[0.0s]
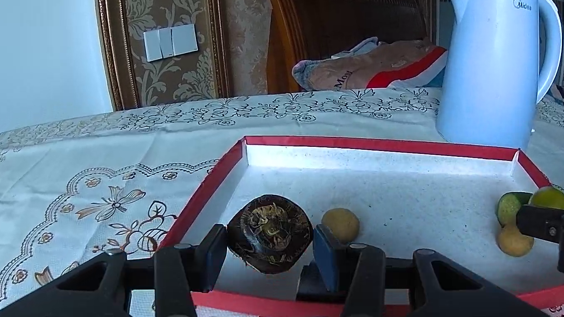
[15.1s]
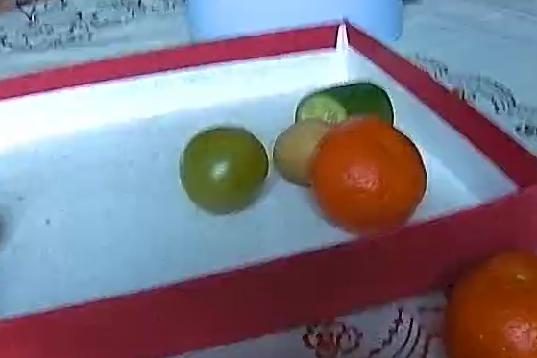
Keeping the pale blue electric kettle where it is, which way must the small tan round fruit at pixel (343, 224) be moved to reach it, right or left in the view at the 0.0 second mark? right
